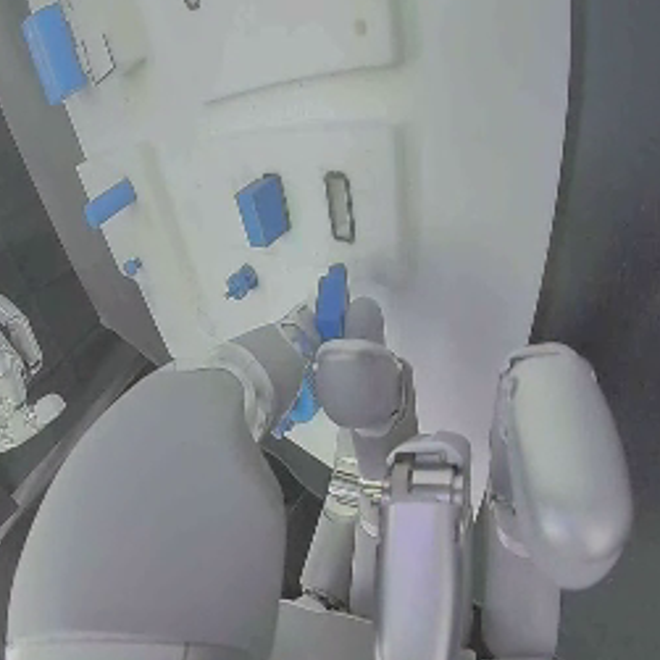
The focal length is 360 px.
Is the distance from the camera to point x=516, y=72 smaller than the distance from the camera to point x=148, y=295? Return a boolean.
True

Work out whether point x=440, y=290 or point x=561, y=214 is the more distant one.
point x=440, y=290

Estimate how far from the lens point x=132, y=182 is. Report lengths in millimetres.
231

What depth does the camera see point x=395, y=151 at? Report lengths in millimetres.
118

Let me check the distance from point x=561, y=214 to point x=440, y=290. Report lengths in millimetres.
52

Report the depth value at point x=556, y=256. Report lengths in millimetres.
111

